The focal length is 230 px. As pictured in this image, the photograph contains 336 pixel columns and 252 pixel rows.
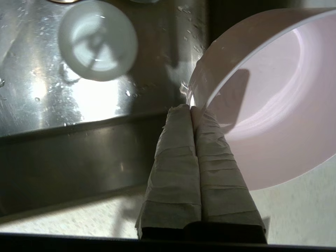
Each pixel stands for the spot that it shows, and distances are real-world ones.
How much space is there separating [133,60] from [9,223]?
302mm

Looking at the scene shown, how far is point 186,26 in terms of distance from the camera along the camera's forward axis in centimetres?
41.8

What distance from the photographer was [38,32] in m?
0.36

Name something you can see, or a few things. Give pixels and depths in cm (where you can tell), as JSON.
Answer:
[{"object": "speckled white stone counter", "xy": [311, 217], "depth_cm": 36.1}, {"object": "pale pink round bowl", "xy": [294, 98]}, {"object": "stainless steel sink", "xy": [14, 150], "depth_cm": 38.6}]

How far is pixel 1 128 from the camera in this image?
39.2 centimetres

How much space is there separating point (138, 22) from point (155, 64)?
0.08 metres

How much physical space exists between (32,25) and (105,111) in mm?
181

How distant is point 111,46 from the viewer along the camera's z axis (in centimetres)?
39.3

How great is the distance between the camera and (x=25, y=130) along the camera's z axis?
40.2 centimetres

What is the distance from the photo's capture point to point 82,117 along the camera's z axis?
1.378 ft

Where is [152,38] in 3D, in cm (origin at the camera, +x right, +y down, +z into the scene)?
(-2.9, -15.9, 41.0)

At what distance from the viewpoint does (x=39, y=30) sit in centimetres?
36.4

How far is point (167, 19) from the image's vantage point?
1.333 ft

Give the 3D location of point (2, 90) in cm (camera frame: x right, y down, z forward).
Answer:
(-28.1, -6.0, 37.8)

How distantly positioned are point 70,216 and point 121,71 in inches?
10.25
